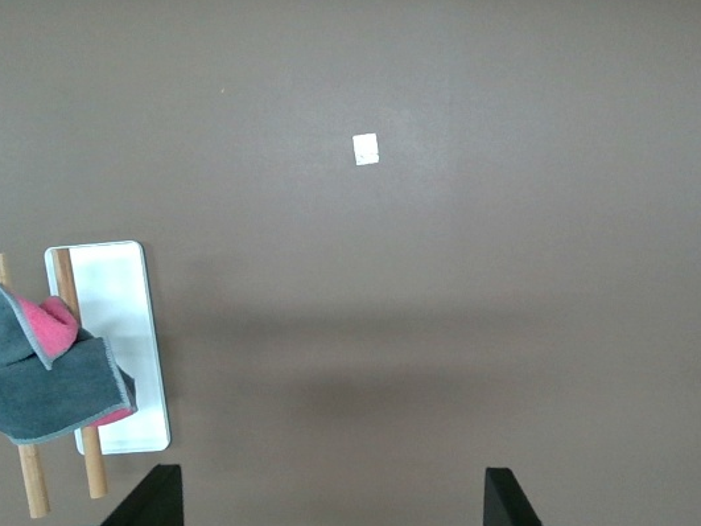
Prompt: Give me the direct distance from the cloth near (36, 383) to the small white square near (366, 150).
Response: 37.6 centimeters

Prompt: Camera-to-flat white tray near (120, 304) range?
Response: 57.3 centimeters

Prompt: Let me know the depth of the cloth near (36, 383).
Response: 43.8 centimeters

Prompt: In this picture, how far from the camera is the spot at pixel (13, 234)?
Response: 57.5 centimeters

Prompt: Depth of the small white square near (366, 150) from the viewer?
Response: 54.5 centimeters

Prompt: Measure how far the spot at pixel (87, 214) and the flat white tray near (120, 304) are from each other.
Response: 10.4 centimeters

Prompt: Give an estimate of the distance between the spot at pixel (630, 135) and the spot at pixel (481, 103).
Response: 16.1 centimeters

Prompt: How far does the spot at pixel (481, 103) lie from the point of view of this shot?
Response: 53.3 centimeters

